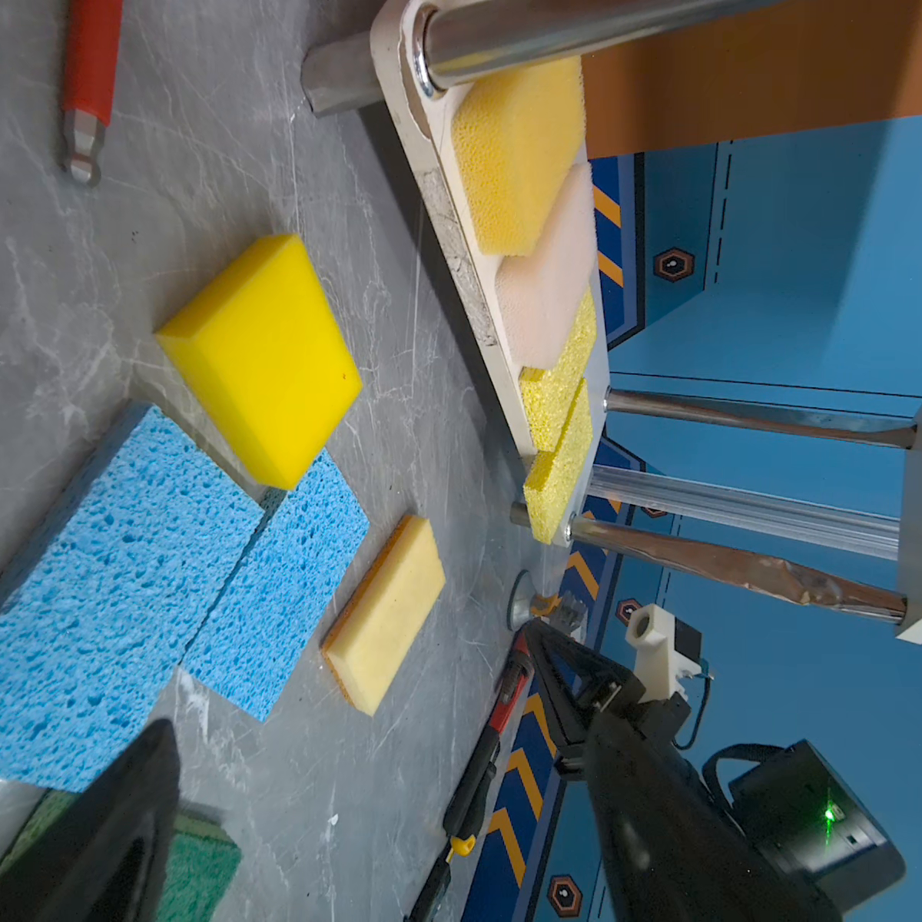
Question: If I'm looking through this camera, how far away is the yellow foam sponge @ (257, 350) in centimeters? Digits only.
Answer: 21.4

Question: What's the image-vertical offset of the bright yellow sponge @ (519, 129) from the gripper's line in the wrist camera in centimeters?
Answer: 10.5 up

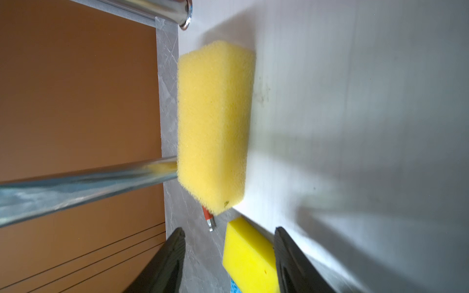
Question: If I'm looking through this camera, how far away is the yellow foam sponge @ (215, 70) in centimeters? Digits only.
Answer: 10.5

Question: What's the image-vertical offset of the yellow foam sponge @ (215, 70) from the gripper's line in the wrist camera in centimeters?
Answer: 7.8 up

